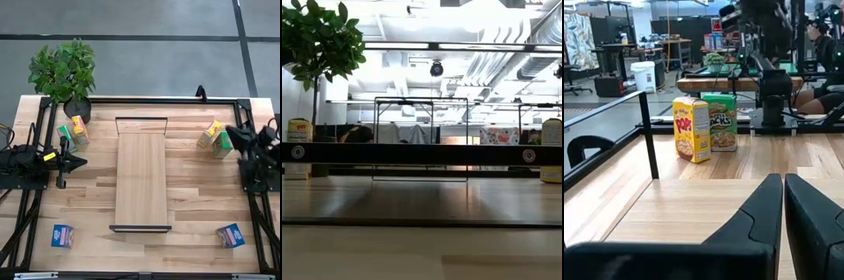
pixel x=618, y=13/pixel x=770, y=137 farther from lens - Pixel x=618, y=13
pixel x=605, y=166/pixel x=673, y=190 farther from lens - Pixel x=605, y=166
pixel x=609, y=235/pixel x=697, y=132 farther from lens - Pixel x=697, y=132
camera range to pixel x=681, y=13 - 176.6 in
est. distance pixel x=770, y=137 to pixel x=605, y=166 - 15.2 in
